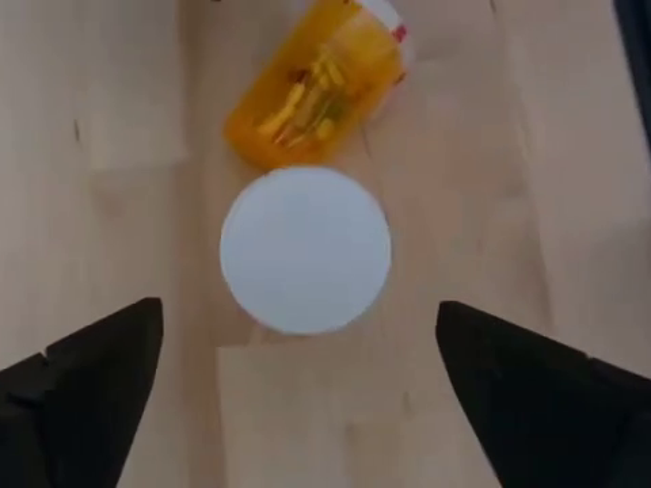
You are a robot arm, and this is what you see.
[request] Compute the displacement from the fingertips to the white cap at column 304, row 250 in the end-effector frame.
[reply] Left by 0.0 inches, up by 0.6 inches, forward by 0.5 inches
